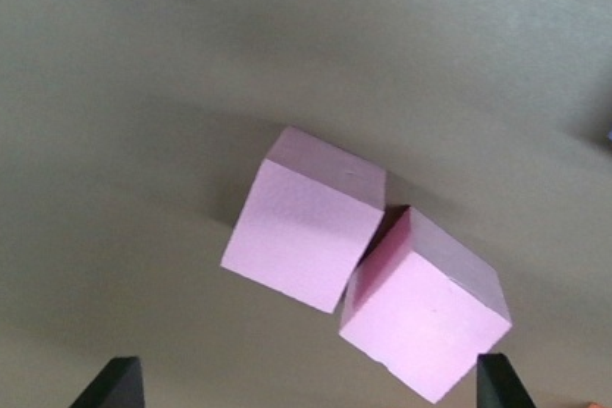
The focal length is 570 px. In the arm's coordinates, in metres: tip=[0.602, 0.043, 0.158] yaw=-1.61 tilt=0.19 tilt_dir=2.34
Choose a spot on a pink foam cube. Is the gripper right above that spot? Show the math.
Pink foam cube: pixel (313, 209)
Going straight down, the gripper lands at: (350, 232)
Offset right in the image ≈ -0.017 m
Offset up in the image ≈ 0.011 m
Image right, in the arm's axes = (cos(yaw), sin(yaw)) = (cos(-1.61), sin(-1.61)) = (-0.039, -0.999)
Image up, in the arm's axes = (-sin(yaw), cos(yaw)) = (0.999, -0.039)
Move = offset right × image right + offset up × image up = -0.017 × (-0.039, -0.999) + 0.011 × (0.999, -0.039) = (0.012, 0.017) m
Goal = tip + move = (0.602, 0.043) + (0.012, 0.017) = (0.614, 0.060) m
Distance to move = √(0.012² + 0.017²) = 0.021 m
Lined up (within 0.02 m)? 0.021 ≥ 0.02, so no
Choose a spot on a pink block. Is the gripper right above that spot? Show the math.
Pink block: pixel (424, 301)
Going straight down, the gripper lands at: (350, 232)
Offset right in the image ≈ 0.034 m
Offset up in the image ≈ -0.036 m
Image right, in the arm's axes = (cos(yaw), sin(yaw)) = (cos(-1.61), sin(-1.61)) = (-0.039, -0.999)
Image up, in the arm's axes = (-sin(yaw), cos(yaw)) = (0.999, -0.039)
Move = offset right × image right + offset up × image up = 0.034 × (-0.039, -0.999) + (-0.036) × (0.999, -0.039) = (-0.037, -0.033) m
Goal = tip + move = (0.602, 0.043) + (-0.037, -0.033) = (0.565, 0.010) m
Distance to move = √((-0.037)² + (-0.033)²) = 0.050 m
Lined up (within 0.02 m)? 0.050 ≥ 0.02, so no
